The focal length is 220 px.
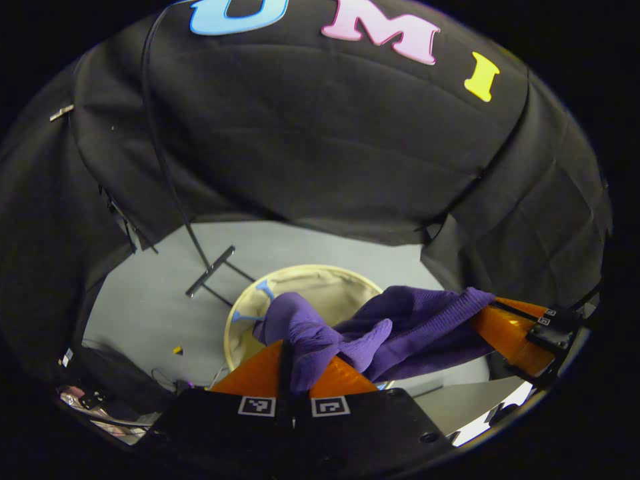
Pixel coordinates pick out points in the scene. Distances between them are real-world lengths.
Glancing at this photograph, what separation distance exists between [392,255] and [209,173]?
92.8 centimetres

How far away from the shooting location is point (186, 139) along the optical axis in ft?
1.69

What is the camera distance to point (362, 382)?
0.268 feet

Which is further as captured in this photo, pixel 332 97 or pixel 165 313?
pixel 165 313

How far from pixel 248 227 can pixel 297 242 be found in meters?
0.26

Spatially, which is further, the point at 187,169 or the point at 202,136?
the point at 187,169

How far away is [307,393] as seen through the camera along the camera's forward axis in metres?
0.07

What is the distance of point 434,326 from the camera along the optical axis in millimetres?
126

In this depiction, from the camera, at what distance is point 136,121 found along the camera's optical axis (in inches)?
15.99

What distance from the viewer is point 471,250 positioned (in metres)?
0.81

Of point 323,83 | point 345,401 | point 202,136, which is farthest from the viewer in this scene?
point 202,136

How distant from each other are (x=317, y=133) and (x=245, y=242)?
26.50 inches

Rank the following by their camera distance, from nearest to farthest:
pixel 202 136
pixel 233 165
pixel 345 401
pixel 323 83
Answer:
1. pixel 345 401
2. pixel 323 83
3. pixel 202 136
4. pixel 233 165

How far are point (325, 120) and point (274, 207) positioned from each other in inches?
16.61

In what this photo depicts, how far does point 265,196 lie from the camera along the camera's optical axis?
0.74 m

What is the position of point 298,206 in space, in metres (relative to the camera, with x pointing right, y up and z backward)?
(-0.078, 0.142, -0.776)

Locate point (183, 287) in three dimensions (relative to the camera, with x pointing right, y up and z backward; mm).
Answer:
(-592, -239, -770)

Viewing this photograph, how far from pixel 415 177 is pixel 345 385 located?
0.70m

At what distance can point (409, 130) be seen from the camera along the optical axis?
476 millimetres

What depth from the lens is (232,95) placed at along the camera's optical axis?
41.2 centimetres

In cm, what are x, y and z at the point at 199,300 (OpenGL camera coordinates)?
(-50.0, -29.0, -75.6)

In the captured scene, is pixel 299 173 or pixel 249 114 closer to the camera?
pixel 249 114

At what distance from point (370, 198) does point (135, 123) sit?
0.91m
